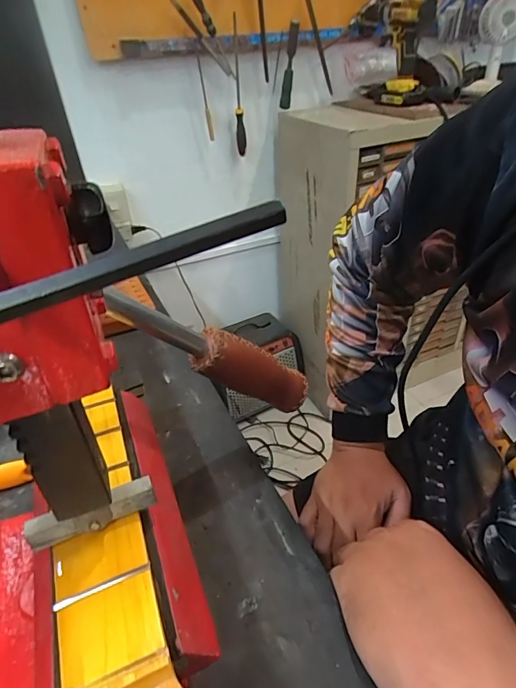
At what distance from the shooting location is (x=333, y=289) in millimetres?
506

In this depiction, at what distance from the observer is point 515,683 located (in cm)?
18.7

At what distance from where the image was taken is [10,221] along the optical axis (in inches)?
4.25

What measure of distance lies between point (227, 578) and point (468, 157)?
320 millimetres

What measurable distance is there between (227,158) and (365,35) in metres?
0.460

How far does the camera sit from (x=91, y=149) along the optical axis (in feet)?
3.213

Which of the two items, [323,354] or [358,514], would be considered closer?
[358,514]

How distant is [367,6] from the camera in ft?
3.394

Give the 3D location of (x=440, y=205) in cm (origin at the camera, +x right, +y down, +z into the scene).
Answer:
(13.1, -9.9, 30.4)

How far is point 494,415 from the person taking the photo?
0.311 meters

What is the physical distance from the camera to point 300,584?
280 millimetres

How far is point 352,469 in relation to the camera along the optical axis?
0.493 metres

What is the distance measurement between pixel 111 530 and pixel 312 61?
3.969 feet

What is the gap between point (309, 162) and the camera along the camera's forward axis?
1063mm

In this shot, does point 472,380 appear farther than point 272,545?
Yes

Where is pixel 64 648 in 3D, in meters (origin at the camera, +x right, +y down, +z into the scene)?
(-0.083, 0.131, 0.181)

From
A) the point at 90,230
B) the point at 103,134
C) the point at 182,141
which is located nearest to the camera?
the point at 90,230

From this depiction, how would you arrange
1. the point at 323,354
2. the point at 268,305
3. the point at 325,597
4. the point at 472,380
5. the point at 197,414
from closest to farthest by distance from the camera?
the point at 325,597 → the point at 472,380 → the point at 197,414 → the point at 323,354 → the point at 268,305

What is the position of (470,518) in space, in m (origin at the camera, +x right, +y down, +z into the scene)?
(0.184, 0.151, 0.366)

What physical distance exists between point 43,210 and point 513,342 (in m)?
0.273

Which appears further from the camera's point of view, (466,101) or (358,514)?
(466,101)

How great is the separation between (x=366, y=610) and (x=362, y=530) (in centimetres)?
21.4

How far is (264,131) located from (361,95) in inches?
11.22
